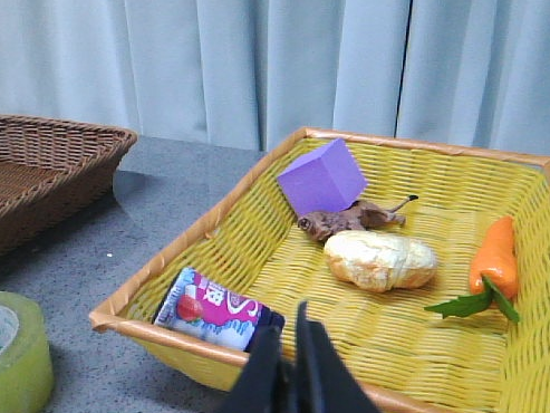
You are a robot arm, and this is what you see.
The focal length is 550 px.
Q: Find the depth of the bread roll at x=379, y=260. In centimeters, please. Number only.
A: 44.7
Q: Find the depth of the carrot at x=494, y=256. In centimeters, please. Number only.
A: 46.1
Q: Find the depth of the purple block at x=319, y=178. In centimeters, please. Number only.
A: 53.6
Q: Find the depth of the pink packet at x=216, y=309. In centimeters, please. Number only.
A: 35.6
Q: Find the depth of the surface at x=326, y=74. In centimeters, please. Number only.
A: 76.2
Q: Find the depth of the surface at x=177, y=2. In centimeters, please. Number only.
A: 76.8
